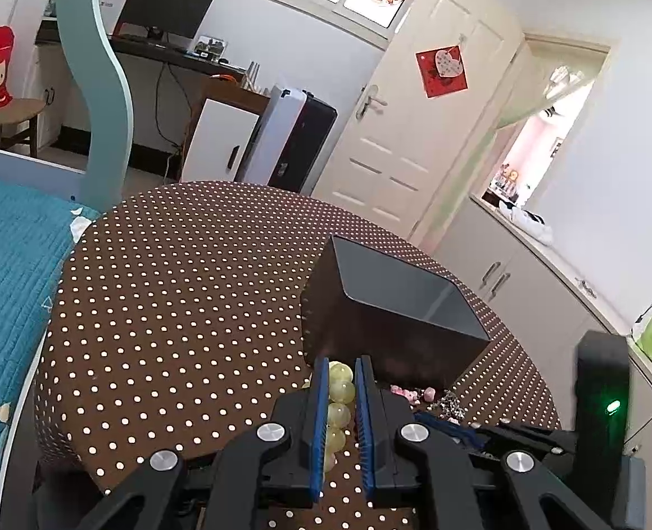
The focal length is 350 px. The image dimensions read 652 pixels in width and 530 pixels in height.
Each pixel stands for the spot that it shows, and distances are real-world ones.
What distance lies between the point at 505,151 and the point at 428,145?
0.776m

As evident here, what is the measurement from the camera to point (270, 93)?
71.59 inches

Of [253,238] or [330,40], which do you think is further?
[330,40]

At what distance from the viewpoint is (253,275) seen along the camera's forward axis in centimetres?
31.6

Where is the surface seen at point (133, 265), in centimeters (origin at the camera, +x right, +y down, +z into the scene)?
(-15.5, -0.1, 24.8)

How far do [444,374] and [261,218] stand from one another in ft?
0.918

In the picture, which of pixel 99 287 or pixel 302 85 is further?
pixel 302 85

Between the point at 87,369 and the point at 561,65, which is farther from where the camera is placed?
the point at 561,65

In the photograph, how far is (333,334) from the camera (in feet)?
0.774

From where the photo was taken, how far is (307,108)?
1606 mm

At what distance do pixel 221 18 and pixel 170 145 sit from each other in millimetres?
870

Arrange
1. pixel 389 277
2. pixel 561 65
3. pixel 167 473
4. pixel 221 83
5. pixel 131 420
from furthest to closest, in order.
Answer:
pixel 561 65 → pixel 221 83 → pixel 389 277 → pixel 131 420 → pixel 167 473

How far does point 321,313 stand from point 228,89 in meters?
1.432

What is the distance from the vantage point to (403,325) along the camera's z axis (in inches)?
9.40

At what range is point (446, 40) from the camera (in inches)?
70.92

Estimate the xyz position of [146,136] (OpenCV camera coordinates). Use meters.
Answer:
(-1.163, -0.835, 1.905)

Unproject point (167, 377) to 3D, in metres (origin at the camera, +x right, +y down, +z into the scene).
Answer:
(-0.096, 0.066, 0.184)

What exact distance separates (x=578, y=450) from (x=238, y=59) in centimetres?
221.5

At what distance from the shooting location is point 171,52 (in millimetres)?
1313

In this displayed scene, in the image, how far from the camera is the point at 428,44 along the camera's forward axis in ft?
5.947

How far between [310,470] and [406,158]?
2.373m

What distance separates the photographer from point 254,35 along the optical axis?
170.4 centimetres

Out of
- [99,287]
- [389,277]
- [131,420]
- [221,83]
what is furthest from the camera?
[221,83]
